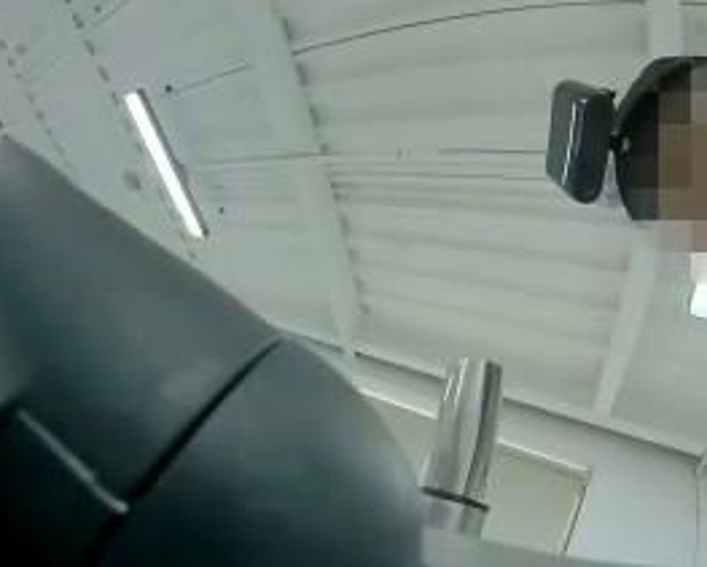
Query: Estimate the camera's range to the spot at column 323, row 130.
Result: 2.17 meters.
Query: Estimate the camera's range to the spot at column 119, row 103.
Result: 2.81 meters.
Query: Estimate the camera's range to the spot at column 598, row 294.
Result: 1.92 meters.
